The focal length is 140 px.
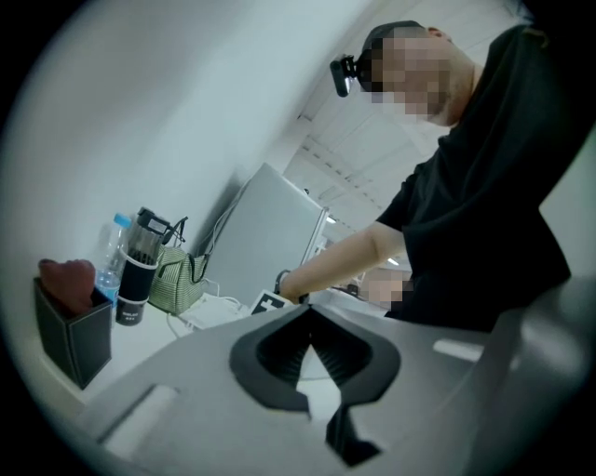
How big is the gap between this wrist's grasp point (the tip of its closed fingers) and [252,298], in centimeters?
68.8

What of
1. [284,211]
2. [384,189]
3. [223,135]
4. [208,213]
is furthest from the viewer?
[384,189]

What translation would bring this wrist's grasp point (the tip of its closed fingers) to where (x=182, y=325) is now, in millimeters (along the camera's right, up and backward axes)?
(-325, -182, -156)

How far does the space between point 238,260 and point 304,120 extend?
1.986m

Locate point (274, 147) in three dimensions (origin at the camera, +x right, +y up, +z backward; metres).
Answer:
(-0.304, 0.964, -1.348)

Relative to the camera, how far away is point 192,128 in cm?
24.8

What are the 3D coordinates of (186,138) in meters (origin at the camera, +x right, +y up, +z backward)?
(-0.292, 0.250, -0.251)

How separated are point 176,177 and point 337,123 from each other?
1994mm

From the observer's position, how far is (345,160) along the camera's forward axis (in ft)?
6.831

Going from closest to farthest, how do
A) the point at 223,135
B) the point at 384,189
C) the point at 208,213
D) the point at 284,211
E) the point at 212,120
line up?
the point at 212,120 → the point at 223,135 → the point at 208,213 → the point at 284,211 → the point at 384,189

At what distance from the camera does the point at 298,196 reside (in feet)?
2.783

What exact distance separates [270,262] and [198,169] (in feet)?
1.815

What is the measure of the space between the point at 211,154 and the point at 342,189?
95.45 inches

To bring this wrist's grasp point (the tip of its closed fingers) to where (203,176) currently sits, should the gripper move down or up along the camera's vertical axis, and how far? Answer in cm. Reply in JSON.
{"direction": "up", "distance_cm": 28.4}

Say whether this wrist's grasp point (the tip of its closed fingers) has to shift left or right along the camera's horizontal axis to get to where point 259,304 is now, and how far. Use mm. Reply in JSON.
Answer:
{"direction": "left", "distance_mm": 92}

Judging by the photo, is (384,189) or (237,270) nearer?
(237,270)

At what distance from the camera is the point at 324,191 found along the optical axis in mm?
3111

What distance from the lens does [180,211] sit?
39.3cm

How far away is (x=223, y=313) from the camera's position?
410mm

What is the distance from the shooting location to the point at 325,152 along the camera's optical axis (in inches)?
83.08

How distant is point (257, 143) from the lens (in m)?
0.815

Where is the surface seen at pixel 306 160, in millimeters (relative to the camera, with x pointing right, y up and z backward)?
(72, 1306, -2224)

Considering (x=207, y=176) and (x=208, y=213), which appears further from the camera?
(x=208, y=213)

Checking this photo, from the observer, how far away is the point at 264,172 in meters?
0.732

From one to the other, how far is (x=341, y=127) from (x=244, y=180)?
1.527m

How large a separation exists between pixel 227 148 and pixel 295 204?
476 mm

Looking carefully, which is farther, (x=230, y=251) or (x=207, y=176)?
(x=230, y=251)
